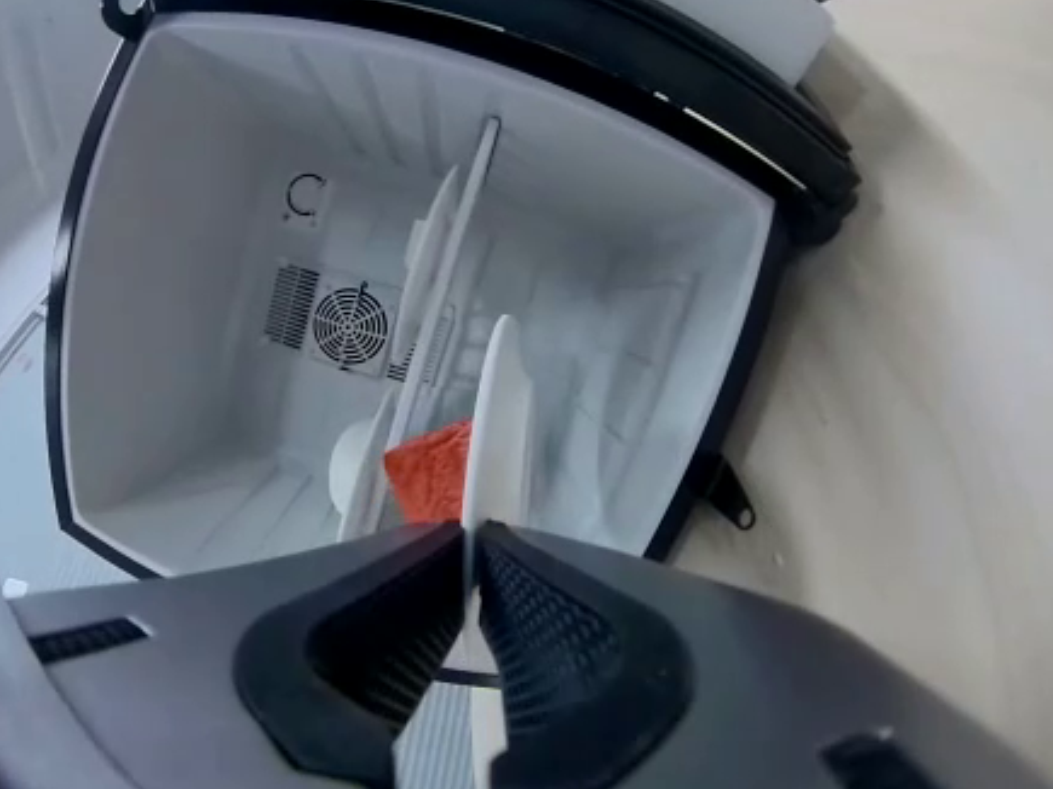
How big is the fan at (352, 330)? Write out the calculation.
True size ≈ 8.3 cm
Endpoints: (330, 293), (370, 359)
Size in pixels = √((370 - 330)² + (359 - 293)²) = 77 px
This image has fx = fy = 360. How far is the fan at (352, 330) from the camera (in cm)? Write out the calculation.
Distance from the camera = focal length × true size / size in pixels = 360 × 8.3 / 77 = 38.8 cm
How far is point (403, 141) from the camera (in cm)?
27.6
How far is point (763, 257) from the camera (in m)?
0.192
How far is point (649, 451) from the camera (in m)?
0.239
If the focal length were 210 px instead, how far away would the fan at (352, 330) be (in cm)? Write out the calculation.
Distance from the camera = focal length × true size / size in pixels = 210 × 8.3 / 77 = 22.6 cm
